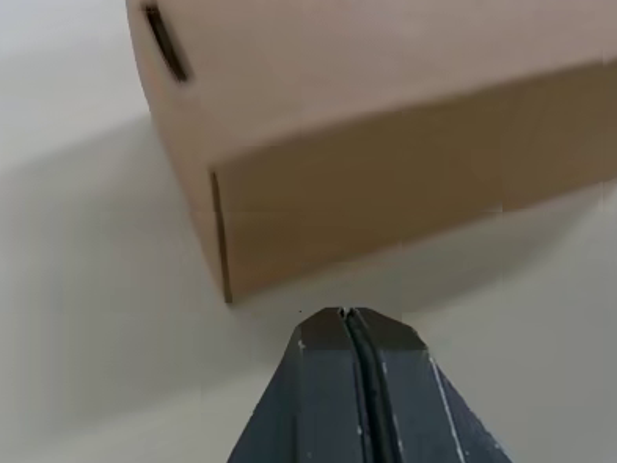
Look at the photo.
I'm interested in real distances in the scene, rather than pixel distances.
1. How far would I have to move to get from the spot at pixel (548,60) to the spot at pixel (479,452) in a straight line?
The distance is about 12.8 cm.
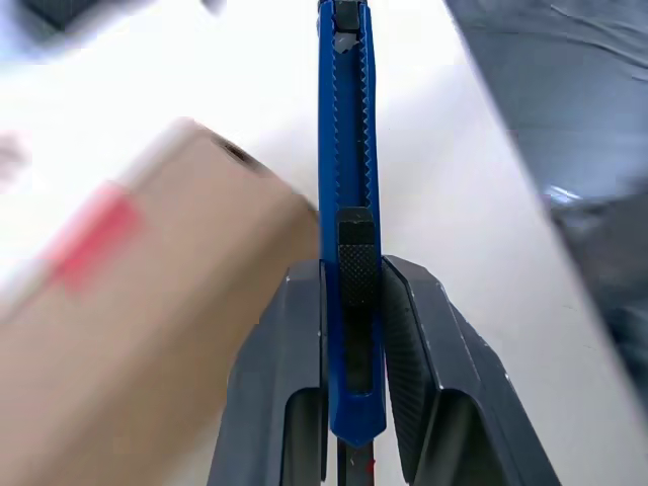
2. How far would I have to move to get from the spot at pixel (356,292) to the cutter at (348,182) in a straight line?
The distance is about 2.9 cm.
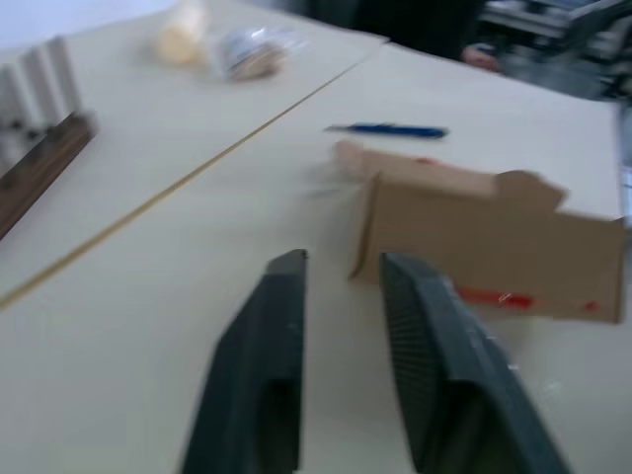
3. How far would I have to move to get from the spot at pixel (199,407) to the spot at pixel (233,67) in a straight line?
The distance is about 52.1 cm.
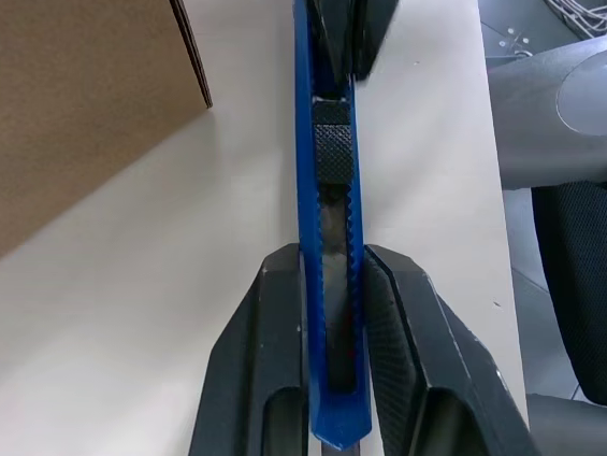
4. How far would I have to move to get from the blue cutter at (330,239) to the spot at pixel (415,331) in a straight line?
The distance is about 3.7 cm.
